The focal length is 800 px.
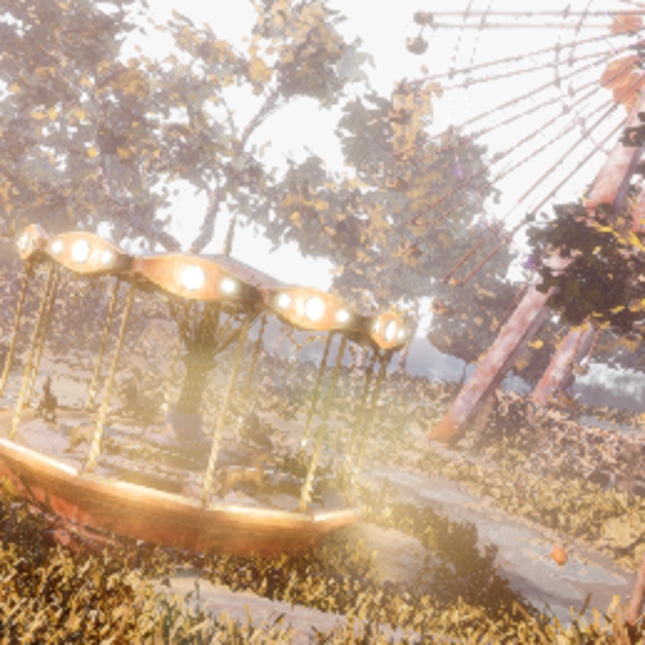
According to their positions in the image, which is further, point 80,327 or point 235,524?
point 80,327

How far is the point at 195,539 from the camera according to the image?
12860 millimetres

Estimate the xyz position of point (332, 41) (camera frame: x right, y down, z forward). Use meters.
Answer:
(0.49, -21.50, 62.61)

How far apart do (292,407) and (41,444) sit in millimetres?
30093

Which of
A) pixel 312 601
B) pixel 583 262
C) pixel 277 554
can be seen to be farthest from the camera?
pixel 583 262

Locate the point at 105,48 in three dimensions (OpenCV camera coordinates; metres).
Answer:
(-15.30, -18.90, 55.27)

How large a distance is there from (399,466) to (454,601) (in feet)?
78.9

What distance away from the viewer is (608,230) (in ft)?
95.8

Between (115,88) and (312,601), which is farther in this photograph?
(115,88)

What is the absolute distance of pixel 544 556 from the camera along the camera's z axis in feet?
82.2

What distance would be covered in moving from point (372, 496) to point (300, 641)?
1359 centimetres

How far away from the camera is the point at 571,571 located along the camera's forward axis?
2392cm

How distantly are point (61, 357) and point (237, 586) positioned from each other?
124 feet

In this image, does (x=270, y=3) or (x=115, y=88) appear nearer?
(x=115, y=88)

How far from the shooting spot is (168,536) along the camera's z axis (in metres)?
12.8

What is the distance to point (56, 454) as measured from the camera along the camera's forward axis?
45.3 ft

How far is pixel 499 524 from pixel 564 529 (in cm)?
367

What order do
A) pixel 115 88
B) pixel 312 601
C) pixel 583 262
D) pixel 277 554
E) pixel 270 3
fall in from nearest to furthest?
pixel 312 601 → pixel 277 554 → pixel 583 262 → pixel 115 88 → pixel 270 3

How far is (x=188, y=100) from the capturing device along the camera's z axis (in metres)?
63.1

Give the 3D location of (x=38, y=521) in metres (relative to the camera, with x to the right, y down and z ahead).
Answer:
(-4.87, 3.43, 13.12)

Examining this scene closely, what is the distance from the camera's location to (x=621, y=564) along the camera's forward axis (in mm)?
27168

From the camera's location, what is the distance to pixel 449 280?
2239 inches

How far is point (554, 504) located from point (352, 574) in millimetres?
20276
